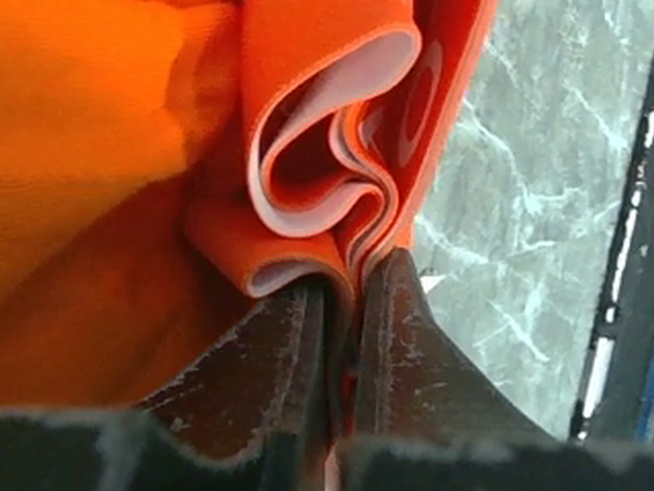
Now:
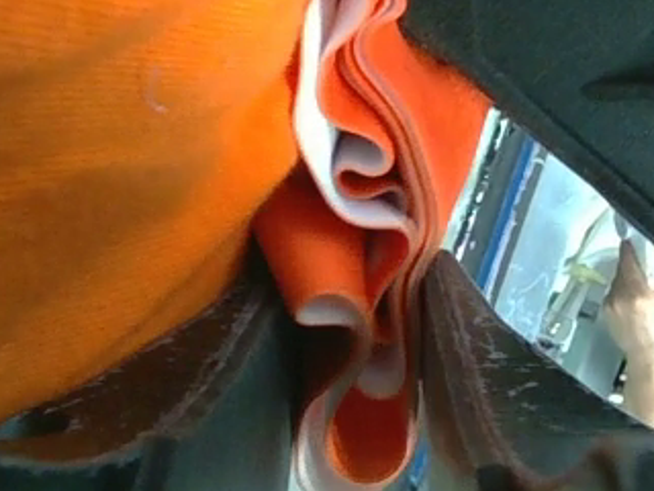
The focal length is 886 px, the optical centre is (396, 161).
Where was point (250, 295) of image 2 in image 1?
on the gripper
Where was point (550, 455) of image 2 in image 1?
on the gripper
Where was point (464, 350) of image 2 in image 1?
on the gripper
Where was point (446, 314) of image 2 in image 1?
on the gripper
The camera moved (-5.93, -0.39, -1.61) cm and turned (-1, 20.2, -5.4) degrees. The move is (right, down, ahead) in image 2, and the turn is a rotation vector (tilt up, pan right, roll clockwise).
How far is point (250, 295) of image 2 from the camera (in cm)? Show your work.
In image 1: it moves with the camera, so can't triangulate
Depth by eye ≈ 11.5 cm
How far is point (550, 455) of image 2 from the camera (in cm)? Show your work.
In image 1: it moves with the camera, so can't triangulate
Depth by eye ≈ 6.8 cm
